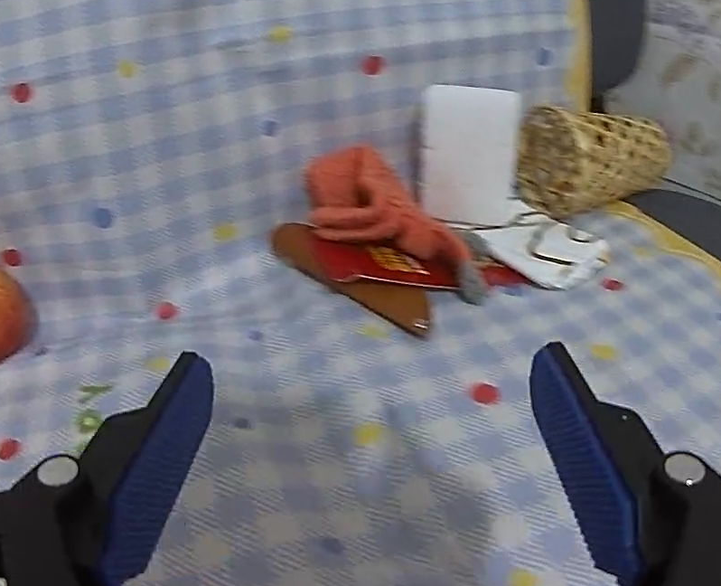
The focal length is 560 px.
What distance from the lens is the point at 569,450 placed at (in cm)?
9.4

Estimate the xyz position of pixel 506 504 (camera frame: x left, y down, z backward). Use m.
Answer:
(-0.061, 0.092, -0.222)

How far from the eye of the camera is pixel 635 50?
0.46m

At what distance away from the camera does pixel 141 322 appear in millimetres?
376

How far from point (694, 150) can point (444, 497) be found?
21.56 inches

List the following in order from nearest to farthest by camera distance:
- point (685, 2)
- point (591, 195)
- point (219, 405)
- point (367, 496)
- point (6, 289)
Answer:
point (367, 496), point (219, 405), point (6, 289), point (591, 195), point (685, 2)

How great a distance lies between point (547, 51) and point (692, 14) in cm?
23.7

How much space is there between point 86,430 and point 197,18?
0.26 meters

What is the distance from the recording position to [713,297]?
335mm

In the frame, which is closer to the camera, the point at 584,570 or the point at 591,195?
the point at 584,570

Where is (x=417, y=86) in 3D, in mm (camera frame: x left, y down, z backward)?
(-44, -157, -403)

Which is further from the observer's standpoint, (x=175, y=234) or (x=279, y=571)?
(x=175, y=234)

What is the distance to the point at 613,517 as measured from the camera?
0.237 feet

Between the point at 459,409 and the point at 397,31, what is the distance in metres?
0.27

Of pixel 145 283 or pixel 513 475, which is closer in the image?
pixel 513 475

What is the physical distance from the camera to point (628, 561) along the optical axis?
2.54 inches

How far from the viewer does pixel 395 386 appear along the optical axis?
0.28m

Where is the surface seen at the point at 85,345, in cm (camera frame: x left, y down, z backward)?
(18.0, 3.9, -33.4)

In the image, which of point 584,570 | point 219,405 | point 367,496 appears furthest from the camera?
point 219,405

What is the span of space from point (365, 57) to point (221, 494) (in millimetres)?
303

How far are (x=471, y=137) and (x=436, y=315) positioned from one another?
0.472 feet

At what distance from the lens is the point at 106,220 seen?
343 mm

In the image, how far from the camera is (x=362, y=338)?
0.32 metres
